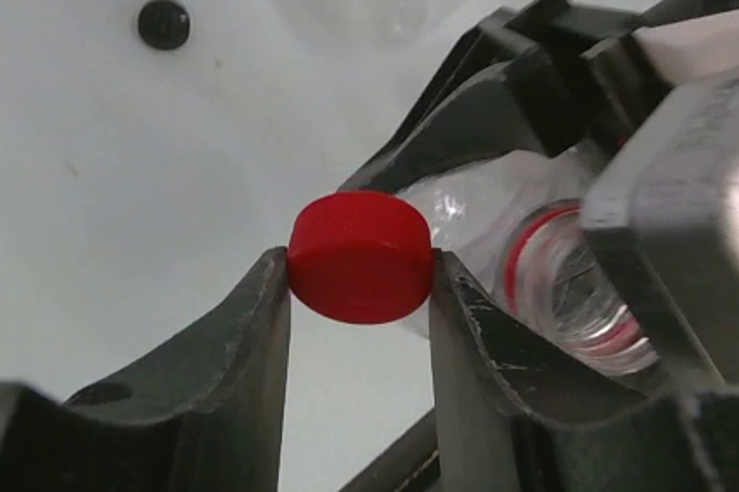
In reality, the small round red plastic cap is 30 mm wide.
